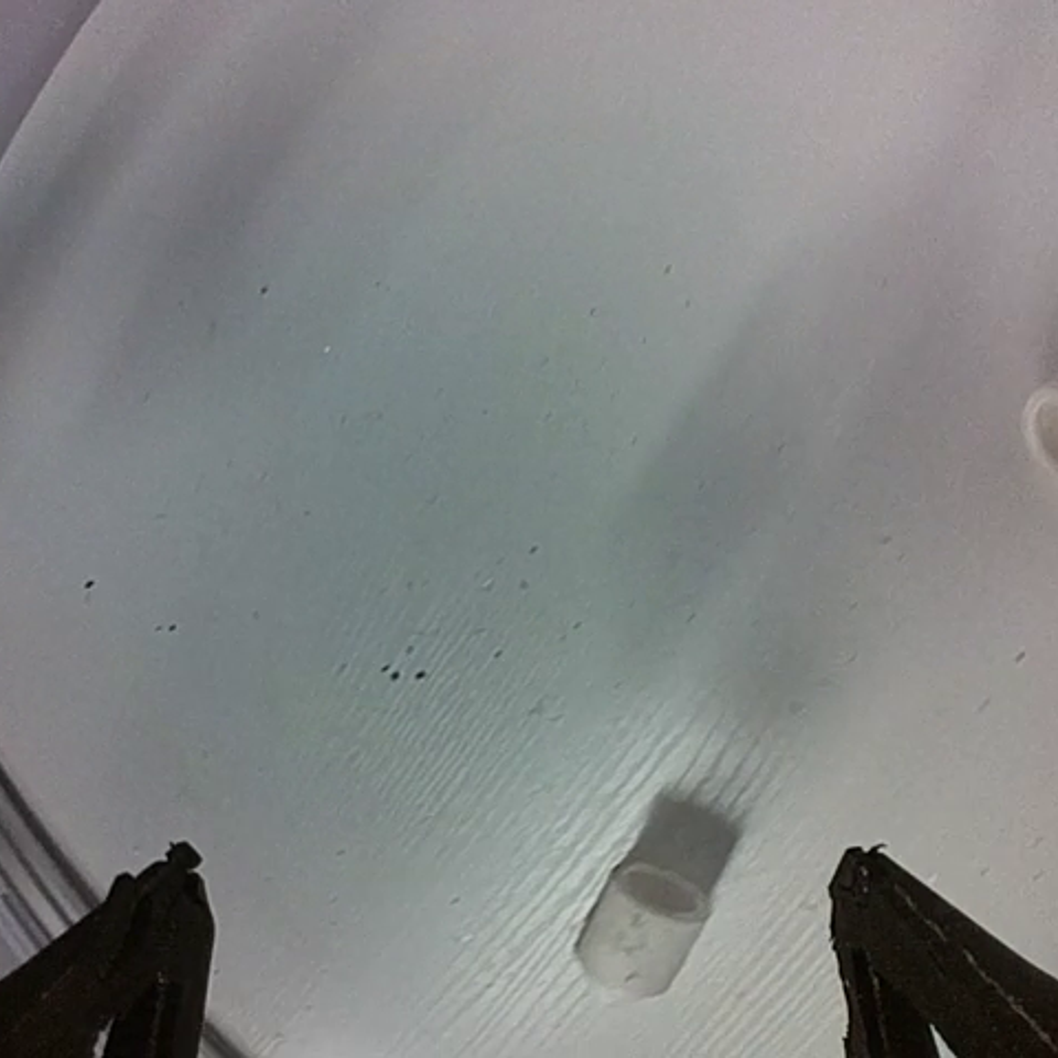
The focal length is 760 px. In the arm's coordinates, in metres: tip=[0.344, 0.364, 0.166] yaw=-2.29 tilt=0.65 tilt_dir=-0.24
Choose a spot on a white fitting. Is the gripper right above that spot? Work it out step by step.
White fitting: at (646, 920)
Spot straight below the gripper: (687, 727)
Gap right in the image ≈ -0.008 m
Gap up in the image ≈ -0.060 m
Image right, in the arm's axes = (cos(yaw), sin(yaw)) = (cos(-2.29), sin(-2.29)) = (-0.659, -0.752)
Image up, in the arm's axes = (-sin(yaw), cos(yaw)) = (0.752, -0.659)
Move = gap right × image right + gap up × image up = -0.008 × (-0.659, -0.752) + (-0.060) × (0.752, -0.659) = (-0.040, 0.046) m
Target = tip + move = (0.344, 0.364) + (-0.040, 0.046) = (0.304, 0.410) m
Distance to move = √((-0.040)² + 0.046²) = 0.061 m
Lined up (within 0.02 m)? 0.061 ≥ 0.02, so no
